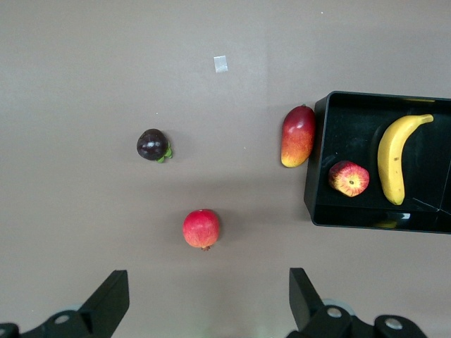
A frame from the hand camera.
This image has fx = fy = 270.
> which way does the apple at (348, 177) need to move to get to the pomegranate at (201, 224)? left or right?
Left.
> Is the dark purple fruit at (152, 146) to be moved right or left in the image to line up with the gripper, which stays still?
Right.
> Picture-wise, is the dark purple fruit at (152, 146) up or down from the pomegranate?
Up.
